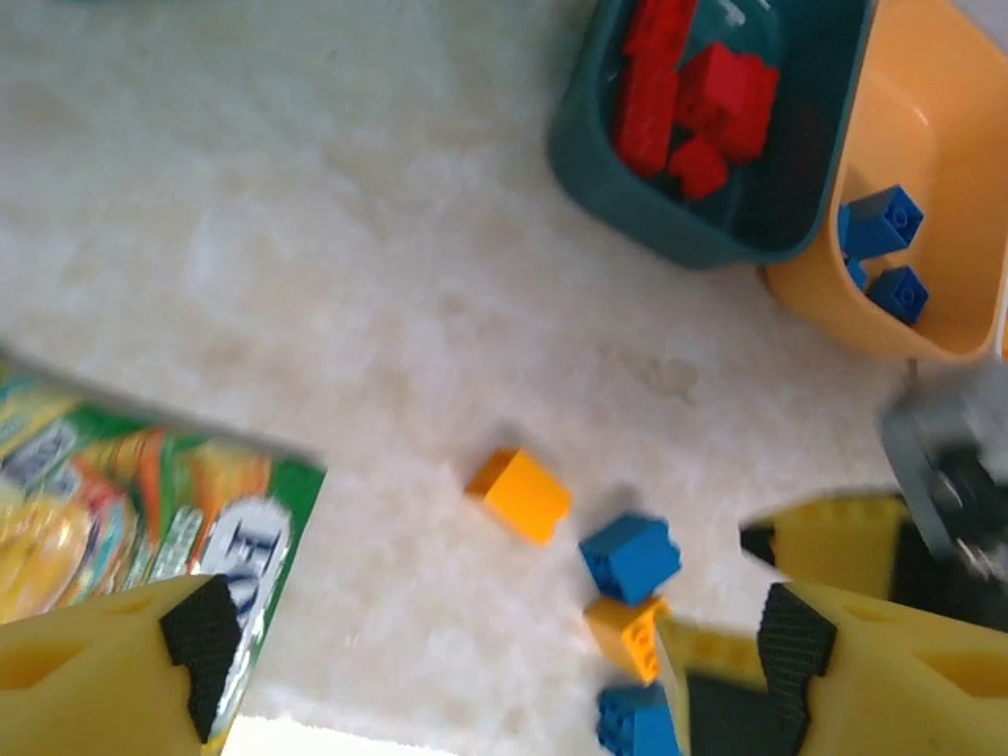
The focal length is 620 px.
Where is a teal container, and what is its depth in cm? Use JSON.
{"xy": [761, 221], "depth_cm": 38.7}
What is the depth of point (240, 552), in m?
0.262
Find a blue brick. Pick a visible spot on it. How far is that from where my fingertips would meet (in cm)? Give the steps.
Where the fingertips would meet: at (498, 609), depth ≈ 9.4 cm
Blue brick: at (632, 558), depth ≈ 32.5 cm
Forward = object depth − fingertip depth = 32.5 − 9.4 = 23.1 cm
Right of the fingertips ≈ 7.2 cm
Down from the fingertips ≈ 5.8 cm
Distance = √(forward² + right² + down²) = √(23.1² + 7.2² + 5.8²) = 24.9 cm
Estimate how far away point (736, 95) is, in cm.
37.9
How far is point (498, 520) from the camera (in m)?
0.332
